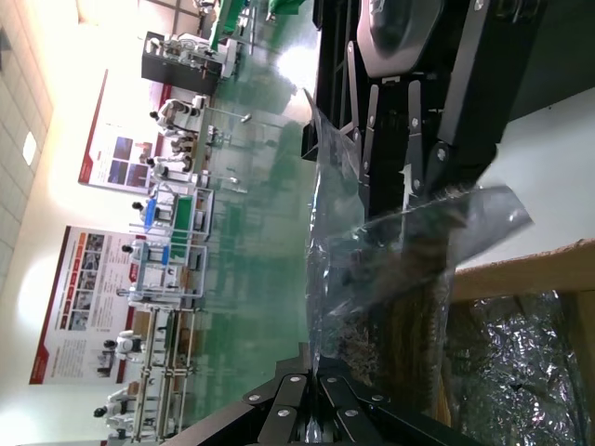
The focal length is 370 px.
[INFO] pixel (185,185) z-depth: 692 cm
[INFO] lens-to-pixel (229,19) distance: 537 cm
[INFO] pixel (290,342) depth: 291 cm
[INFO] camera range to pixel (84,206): 710 cm
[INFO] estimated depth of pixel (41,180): 690 cm
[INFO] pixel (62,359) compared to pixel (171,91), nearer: pixel (62,359)
